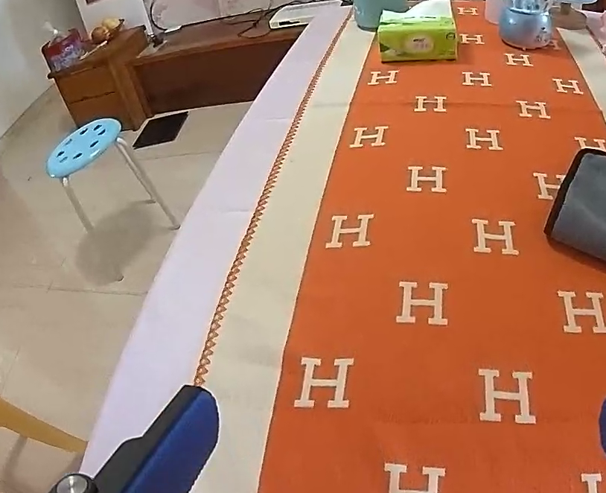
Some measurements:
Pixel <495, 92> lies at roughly 63 centimeters from the camera.
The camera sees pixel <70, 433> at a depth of 129 centimeters.
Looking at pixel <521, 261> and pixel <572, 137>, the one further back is pixel <572, 137>.
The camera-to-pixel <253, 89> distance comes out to 228 centimeters.
